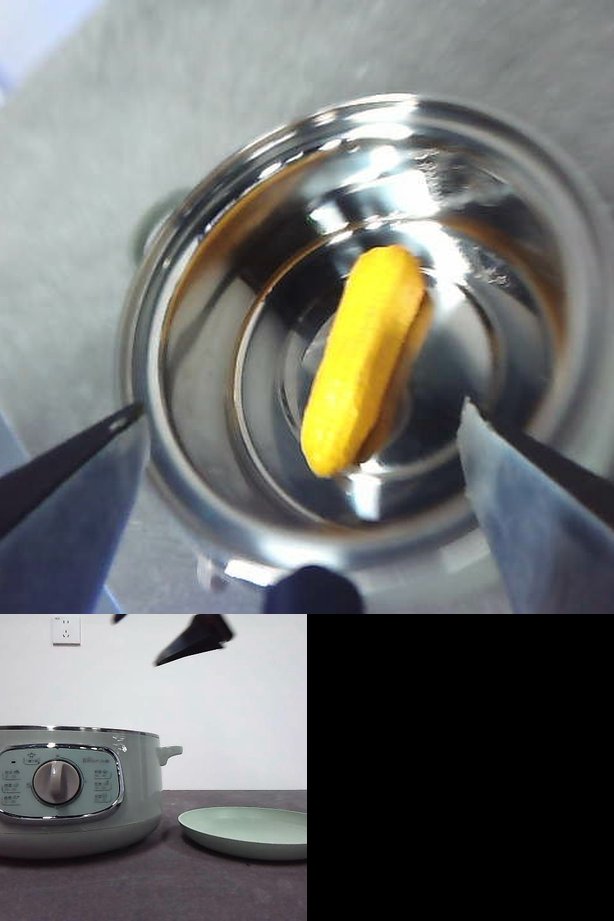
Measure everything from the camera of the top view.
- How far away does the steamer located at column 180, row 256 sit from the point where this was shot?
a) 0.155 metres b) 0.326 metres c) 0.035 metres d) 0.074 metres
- b)
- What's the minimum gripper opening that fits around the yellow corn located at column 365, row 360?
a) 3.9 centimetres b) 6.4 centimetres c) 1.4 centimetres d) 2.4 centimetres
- a)
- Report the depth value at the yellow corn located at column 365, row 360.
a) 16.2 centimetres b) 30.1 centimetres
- b)
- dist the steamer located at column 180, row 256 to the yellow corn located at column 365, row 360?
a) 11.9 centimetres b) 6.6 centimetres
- a)
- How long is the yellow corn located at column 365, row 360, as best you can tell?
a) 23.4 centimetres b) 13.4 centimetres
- b)
